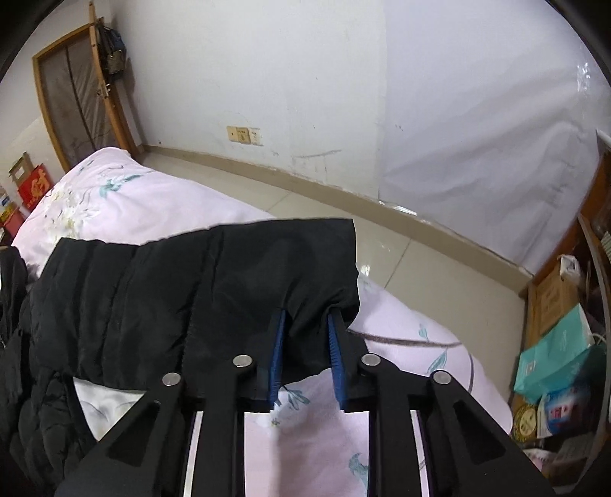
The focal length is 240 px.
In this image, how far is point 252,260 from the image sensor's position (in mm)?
158

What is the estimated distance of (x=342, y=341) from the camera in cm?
9.1

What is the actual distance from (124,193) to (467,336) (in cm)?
91.7

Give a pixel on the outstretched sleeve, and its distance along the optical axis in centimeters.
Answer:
[210, 291], 15.5 centimeters

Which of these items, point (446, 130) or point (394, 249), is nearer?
point (446, 130)

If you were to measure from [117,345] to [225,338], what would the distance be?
93 mm

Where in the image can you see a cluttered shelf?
(554, 344)

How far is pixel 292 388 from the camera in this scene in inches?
4.76

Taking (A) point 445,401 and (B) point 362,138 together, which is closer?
(A) point 445,401

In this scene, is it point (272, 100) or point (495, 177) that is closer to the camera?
point (495, 177)

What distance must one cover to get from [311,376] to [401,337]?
64mm

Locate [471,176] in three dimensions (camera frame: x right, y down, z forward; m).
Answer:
(0.497, -0.238, 0.534)

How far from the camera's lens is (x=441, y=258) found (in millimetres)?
764

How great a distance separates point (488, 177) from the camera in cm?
49.2

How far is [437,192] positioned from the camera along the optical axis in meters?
0.649

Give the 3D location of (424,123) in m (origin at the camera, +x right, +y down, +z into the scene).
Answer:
(0.348, -0.383, 0.528)

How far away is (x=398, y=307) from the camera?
157mm

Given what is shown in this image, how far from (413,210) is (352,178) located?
0.260m

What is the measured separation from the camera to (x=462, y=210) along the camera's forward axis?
2.036 feet
